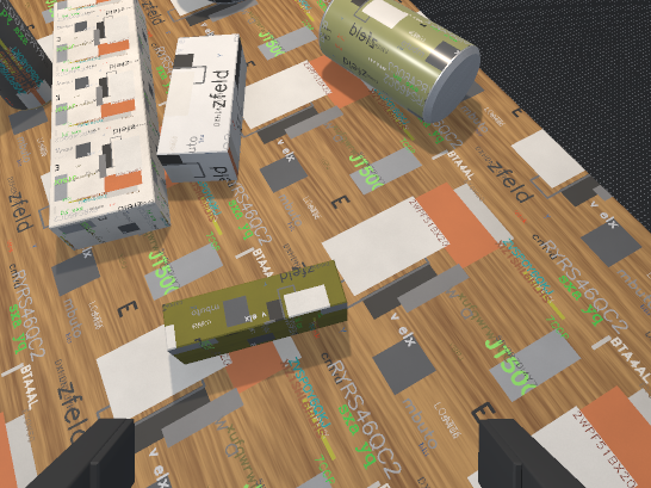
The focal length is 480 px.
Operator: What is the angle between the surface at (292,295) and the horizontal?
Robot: 0 degrees.
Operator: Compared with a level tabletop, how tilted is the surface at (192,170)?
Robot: 90 degrees.
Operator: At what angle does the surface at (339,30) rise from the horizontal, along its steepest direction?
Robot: 57 degrees.
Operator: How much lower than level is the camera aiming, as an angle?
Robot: 64 degrees.
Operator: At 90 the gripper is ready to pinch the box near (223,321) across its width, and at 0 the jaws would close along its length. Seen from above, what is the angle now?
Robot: 14 degrees.
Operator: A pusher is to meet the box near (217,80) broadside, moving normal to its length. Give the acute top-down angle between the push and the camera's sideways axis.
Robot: 4 degrees.
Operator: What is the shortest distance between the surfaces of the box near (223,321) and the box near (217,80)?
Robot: 104 mm.
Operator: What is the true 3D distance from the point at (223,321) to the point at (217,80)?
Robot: 200 mm.
